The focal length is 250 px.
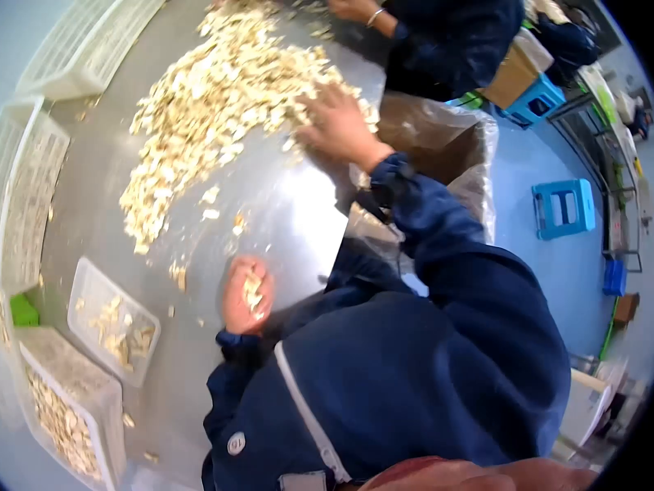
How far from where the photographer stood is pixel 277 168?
1.399 feet

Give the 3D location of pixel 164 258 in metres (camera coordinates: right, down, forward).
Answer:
(-0.303, 0.027, 0.402)

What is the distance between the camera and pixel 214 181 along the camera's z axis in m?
0.415

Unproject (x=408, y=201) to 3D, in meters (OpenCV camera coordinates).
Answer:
(0.117, -0.062, 0.343)

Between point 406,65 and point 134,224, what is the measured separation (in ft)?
2.272

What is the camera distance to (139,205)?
385 millimetres

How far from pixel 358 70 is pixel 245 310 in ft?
1.789

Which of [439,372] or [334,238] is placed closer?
[439,372]

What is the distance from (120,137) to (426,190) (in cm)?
64.3

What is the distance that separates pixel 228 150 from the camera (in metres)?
0.413

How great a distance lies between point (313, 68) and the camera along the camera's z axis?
1.406ft

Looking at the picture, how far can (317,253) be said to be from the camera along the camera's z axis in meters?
0.433

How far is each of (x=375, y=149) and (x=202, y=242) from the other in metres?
0.333

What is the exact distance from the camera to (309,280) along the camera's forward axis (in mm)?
439

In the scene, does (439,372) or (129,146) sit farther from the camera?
(129,146)

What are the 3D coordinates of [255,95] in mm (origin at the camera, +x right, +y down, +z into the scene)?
(-129, -286, 402)

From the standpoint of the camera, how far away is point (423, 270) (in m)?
0.347

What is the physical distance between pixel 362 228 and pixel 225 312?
0.333 meters

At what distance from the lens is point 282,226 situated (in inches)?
16.88

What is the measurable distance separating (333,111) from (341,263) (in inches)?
11.38
